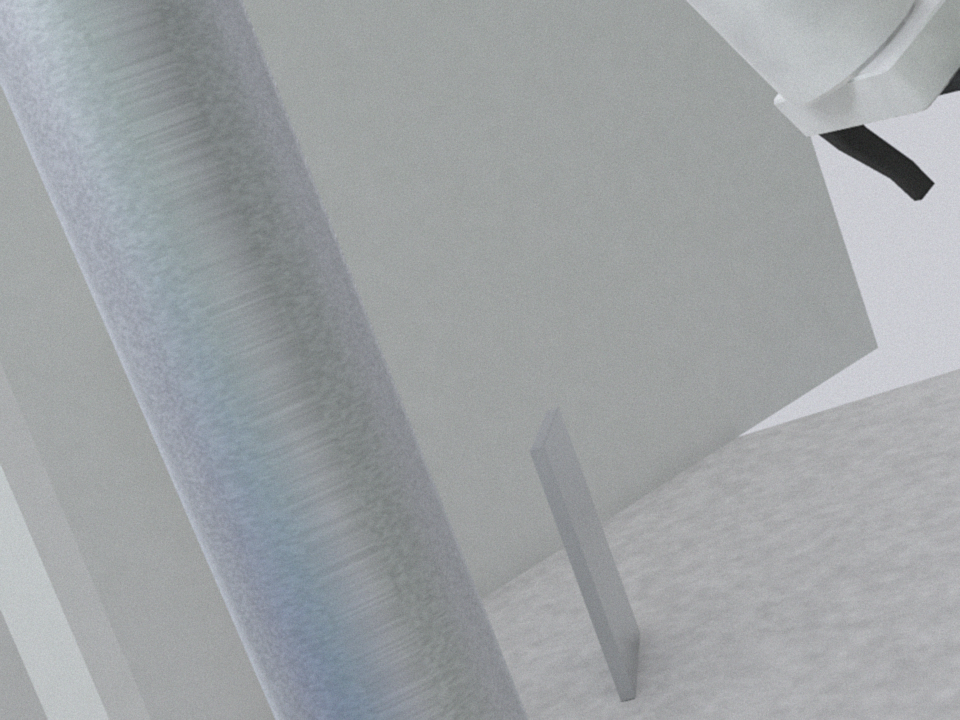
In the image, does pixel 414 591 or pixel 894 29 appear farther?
pixel 894 29

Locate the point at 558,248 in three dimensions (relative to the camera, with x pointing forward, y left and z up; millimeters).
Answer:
(4168, -257, 366)

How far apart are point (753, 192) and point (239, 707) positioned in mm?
2682

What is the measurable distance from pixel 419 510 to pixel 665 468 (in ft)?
13.764

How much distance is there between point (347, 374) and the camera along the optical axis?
21.5cm

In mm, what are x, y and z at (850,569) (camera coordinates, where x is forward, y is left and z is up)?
(3072, -896, -506)

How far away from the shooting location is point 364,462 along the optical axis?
21.5 cm

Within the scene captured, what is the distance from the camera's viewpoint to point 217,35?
8.14 inches

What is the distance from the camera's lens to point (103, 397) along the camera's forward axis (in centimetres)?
320.9

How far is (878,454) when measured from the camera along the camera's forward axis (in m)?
3.834

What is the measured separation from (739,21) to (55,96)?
0.407 metres

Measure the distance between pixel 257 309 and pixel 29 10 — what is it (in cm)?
5.8

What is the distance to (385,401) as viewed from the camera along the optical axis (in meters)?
0.222

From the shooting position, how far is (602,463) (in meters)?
4.185

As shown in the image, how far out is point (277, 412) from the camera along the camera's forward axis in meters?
0.209

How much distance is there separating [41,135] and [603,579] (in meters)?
2.758

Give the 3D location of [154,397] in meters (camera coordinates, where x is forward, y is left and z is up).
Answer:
(0.214, 0.055, -0.006)

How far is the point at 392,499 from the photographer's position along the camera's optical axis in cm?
21.8

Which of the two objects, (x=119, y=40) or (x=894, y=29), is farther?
(x=894, y=29)

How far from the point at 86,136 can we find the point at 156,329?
0.033 m
